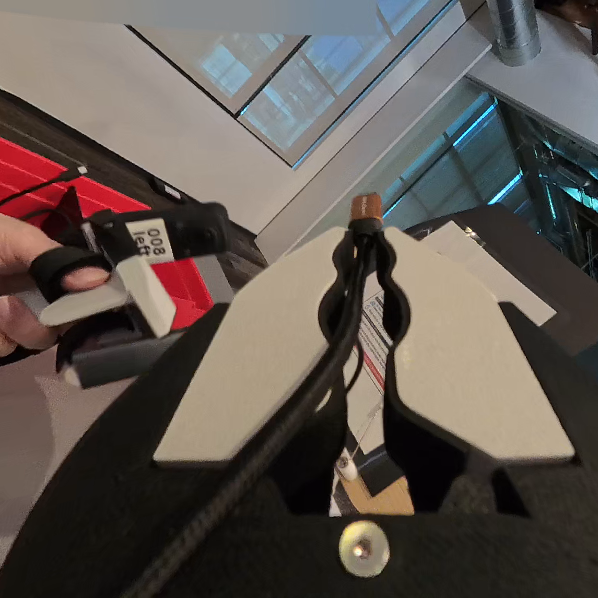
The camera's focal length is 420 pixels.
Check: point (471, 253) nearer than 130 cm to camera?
Yes
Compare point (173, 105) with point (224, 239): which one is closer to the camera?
point (224, 239)
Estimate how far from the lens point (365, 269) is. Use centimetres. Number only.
12.5
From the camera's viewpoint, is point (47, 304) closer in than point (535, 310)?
Yes
